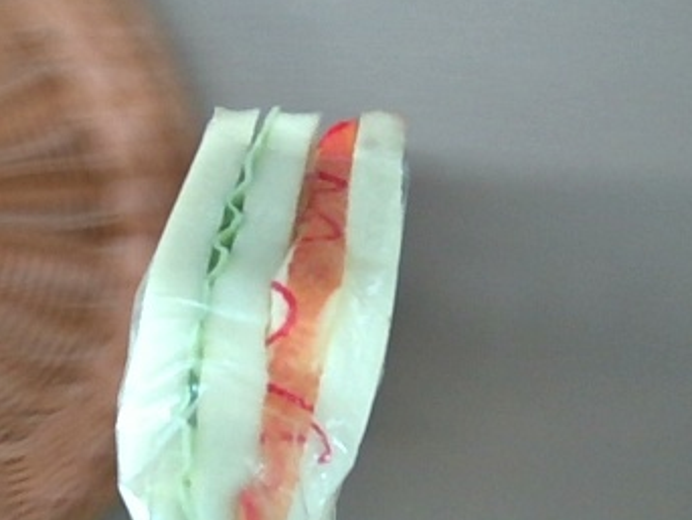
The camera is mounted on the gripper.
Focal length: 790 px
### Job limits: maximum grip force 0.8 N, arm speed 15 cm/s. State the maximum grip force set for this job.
The maximum grip force is 0.8 N.

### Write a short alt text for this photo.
Wrapped sandwich beside a brown woven basket

### How far back from the lens is the sandwich at pixel (272, 361), in centimetres? Roughly is fine. Digits only.
13

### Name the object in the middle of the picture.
A wrapped sandwich

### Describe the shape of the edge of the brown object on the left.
Curved, rounded

